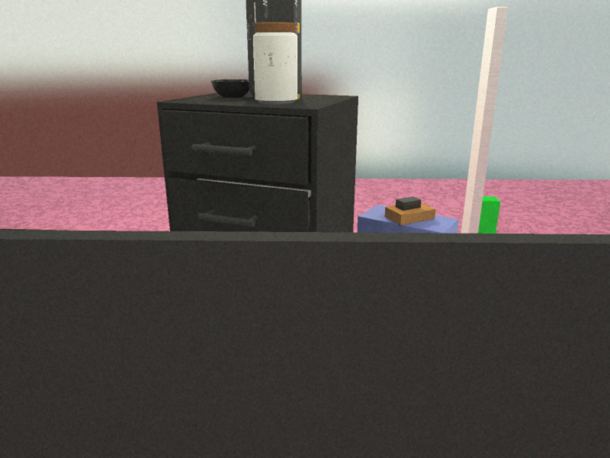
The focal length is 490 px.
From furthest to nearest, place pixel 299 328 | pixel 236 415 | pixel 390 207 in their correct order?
pixel 390 207 > pixel 236 415 > pixel 299 328

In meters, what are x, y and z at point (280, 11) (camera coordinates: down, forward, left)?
(-0.375, 0.836, 0.043)

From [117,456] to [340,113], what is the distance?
63.1cm

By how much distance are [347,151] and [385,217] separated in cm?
22.1

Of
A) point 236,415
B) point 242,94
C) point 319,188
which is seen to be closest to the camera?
point 236,415

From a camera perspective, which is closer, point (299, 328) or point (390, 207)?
point (299, 328)

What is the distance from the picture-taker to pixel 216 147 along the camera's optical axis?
78.1cm

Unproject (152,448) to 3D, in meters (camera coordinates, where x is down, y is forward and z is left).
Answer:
(0.201, 0.445, 0.139)

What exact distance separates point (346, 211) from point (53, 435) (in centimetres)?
66.5

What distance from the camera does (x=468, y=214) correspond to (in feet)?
8.79

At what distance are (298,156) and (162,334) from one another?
0.43m

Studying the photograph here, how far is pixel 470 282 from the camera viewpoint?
38.1 cm

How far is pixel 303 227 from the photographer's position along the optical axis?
2.659 feet

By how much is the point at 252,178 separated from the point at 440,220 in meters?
0.47

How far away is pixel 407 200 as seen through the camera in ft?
3.49

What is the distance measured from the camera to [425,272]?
1.242 feet

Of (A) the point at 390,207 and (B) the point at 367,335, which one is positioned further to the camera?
(A) the point at 390,207

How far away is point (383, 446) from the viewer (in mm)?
439

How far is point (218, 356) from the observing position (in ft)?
1.34

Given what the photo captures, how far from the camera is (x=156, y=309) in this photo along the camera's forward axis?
394 mm

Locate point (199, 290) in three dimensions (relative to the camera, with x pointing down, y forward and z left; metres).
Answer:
(0.049, 0.387, 0.084)

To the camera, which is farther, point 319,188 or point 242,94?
point 242,94

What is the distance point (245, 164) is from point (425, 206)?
46.3cm
